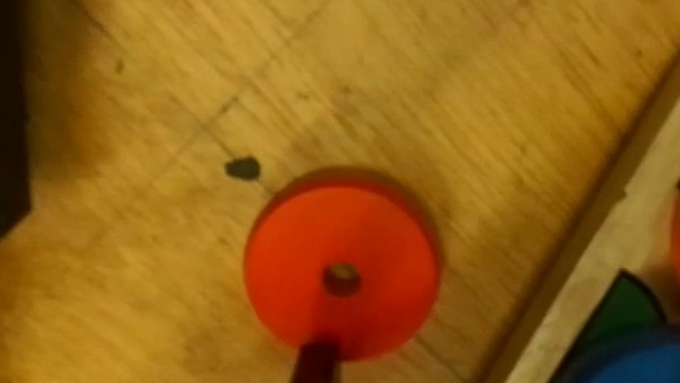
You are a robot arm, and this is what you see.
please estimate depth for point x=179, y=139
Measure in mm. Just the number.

159

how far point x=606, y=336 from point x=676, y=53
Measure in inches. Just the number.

2.1

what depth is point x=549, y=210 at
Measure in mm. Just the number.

156

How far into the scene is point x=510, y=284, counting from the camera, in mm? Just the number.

161

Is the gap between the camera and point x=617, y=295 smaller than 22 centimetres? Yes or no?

yes

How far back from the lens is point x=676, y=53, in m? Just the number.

0.147

